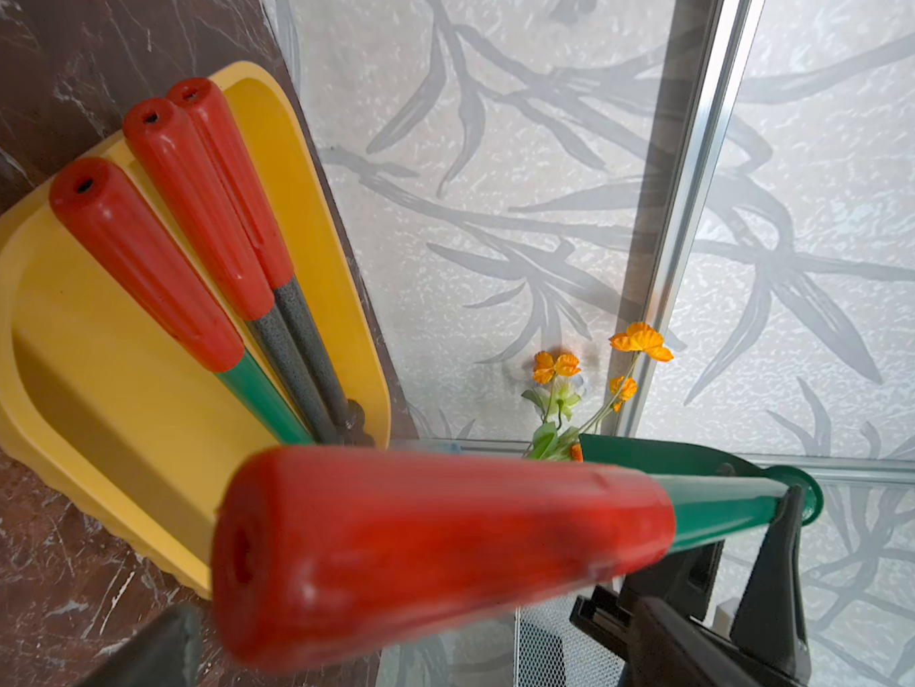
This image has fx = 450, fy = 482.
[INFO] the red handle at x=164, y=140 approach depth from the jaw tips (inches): 5.1
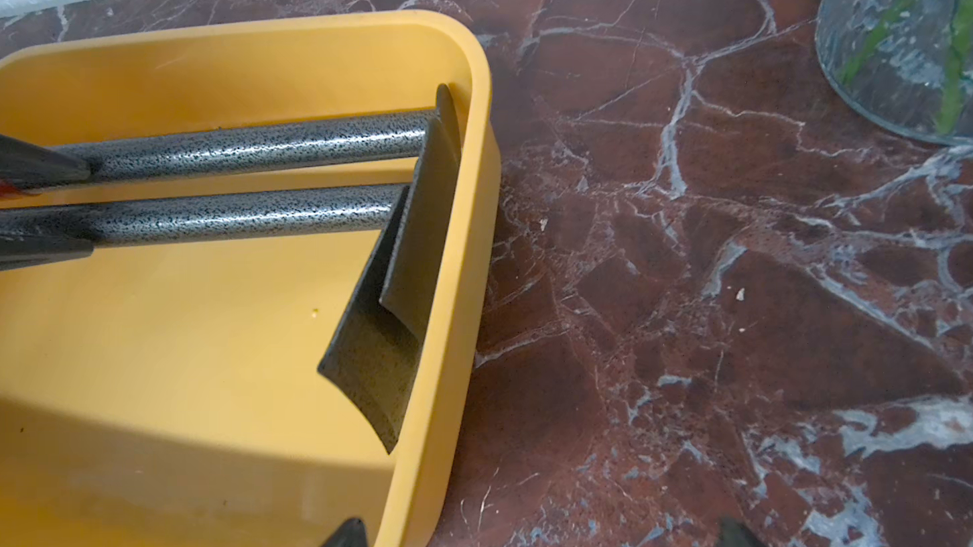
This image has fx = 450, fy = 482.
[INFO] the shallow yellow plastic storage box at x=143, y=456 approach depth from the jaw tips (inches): 4.6
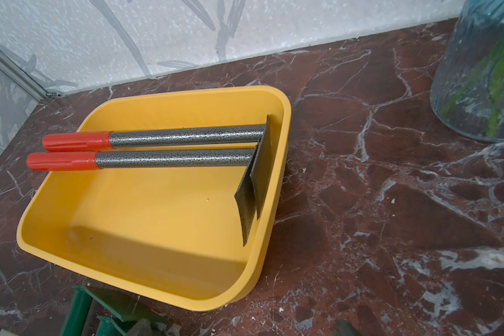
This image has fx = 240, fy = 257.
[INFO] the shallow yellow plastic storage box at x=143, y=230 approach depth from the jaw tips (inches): 8.8
